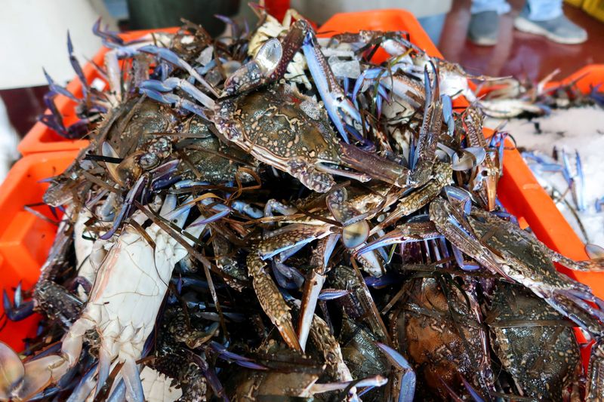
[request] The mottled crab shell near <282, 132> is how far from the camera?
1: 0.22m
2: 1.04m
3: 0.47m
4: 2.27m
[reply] 3
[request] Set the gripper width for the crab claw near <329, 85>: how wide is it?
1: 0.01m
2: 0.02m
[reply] 2
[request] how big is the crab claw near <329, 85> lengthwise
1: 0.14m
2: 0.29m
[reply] 1
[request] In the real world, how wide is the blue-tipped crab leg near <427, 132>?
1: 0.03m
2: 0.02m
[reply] 2
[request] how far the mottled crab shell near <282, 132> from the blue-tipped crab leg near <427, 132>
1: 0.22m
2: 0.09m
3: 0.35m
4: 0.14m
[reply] 4
